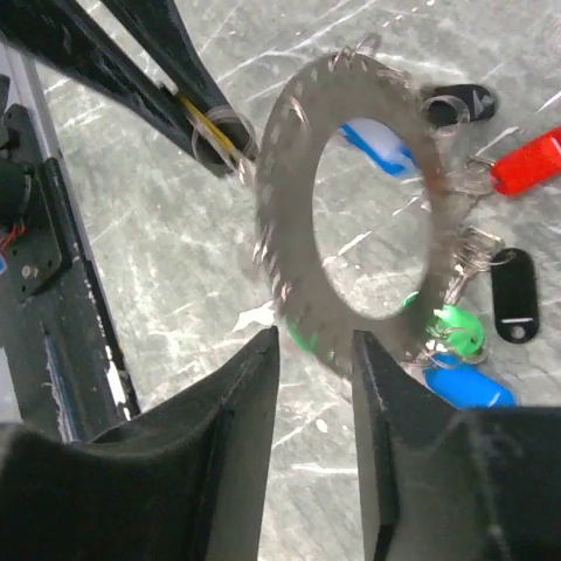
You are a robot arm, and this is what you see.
the on-screen vertical direction for getting the blue key at 466,388 to the red key at 548,154 is up
In image terms, to be aligned with the gripper, the blue key at 466,388 must travel to the left.
In the image, the sideways direction toward the red key at 548,154 for the gripper is right.
